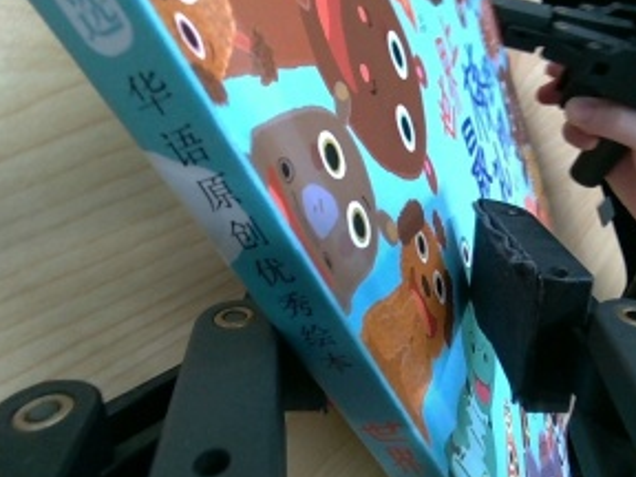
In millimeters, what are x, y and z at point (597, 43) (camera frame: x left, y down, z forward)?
(-155, -108, 251)

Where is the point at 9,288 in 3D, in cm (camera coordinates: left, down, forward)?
(7.0, 1.1, 11.6)

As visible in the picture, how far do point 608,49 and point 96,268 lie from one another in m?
0.270

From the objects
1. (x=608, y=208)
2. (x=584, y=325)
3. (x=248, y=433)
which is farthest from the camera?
(x=608, y=208)

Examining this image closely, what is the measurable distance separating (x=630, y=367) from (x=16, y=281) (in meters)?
0.125

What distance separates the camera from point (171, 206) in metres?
0.147

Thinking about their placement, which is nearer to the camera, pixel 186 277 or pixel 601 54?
pixel 186 277

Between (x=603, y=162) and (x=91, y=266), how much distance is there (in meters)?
0.317

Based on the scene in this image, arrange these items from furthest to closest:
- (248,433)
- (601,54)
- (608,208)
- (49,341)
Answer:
(608,208) → (601,54) → (49,341) → (248,433)

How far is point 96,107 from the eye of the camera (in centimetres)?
13.8

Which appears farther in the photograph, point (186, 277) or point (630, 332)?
point (186, 277)

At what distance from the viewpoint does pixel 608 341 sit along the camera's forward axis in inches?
2.56

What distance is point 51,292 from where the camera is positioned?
0.397ft

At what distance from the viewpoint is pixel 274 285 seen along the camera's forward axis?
0.069 metres

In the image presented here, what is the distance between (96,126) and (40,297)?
48 millimetres

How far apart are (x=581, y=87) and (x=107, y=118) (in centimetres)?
25.8

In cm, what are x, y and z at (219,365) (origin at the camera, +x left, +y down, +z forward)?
(1.3, 1.7, 6.6)

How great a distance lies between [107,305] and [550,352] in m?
0.107

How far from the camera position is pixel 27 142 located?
124mm

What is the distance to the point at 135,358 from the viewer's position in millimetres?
131

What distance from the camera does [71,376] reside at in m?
0.120

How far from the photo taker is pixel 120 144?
0.140 metres

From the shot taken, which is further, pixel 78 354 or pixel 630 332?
pixel 78 354
